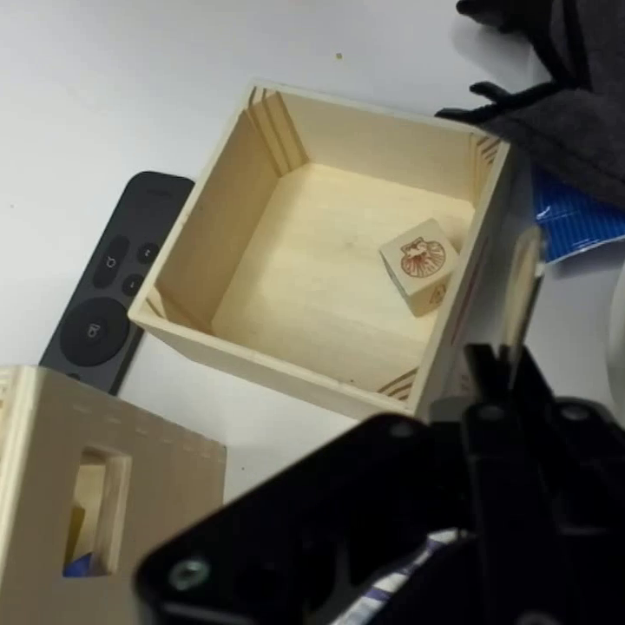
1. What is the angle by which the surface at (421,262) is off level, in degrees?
6°
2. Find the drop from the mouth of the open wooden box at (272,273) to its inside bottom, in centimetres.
5.8 cm
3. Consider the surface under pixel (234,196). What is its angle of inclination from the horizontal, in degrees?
90°
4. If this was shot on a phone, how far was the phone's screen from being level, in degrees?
26°
